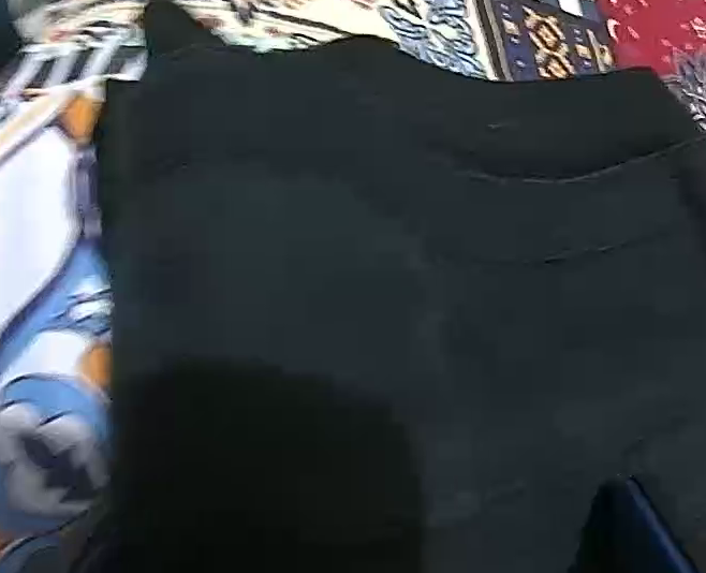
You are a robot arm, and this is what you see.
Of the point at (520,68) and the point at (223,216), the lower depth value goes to the point at (223,216).
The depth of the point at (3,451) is 10.8 cm.
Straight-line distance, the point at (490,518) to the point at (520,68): 20.3 cm.
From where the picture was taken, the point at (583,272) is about 14.2 cm away.
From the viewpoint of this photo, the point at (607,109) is 16.9 cm away.
